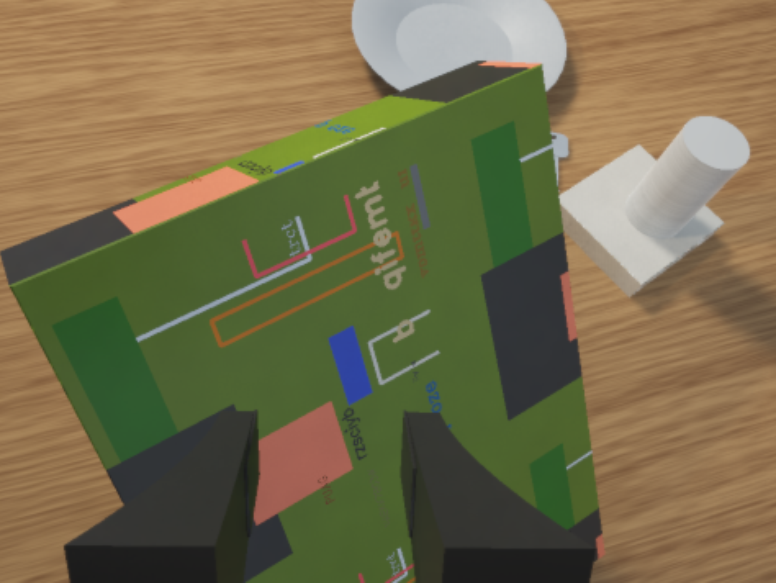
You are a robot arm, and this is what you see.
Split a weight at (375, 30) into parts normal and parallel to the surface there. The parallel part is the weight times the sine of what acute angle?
24 degrees

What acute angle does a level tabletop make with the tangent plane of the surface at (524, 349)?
50 degrees

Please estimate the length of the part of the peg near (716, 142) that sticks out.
64 mm

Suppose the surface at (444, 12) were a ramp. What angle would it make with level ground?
1 degree

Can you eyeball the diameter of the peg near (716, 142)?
34 mm

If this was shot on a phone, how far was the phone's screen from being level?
30 degrees

